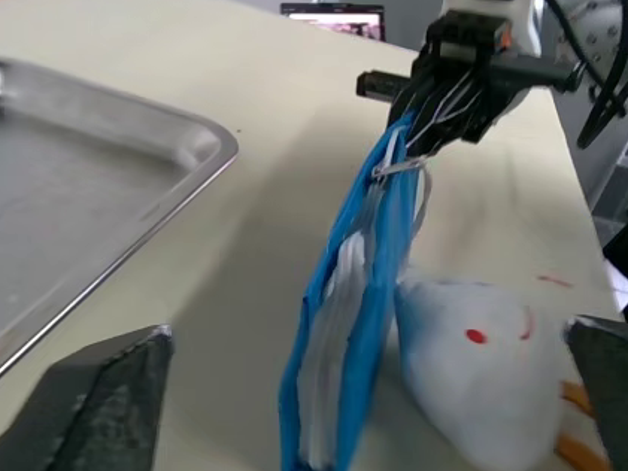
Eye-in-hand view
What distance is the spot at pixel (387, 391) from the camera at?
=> 8.9 in.
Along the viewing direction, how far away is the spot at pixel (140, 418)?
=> 3.3 in.
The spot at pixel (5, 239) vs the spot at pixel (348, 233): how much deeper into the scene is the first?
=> 3.2 in.
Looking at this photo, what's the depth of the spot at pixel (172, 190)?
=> 12.5 in.
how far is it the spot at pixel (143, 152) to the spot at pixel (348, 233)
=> 8.7 in.
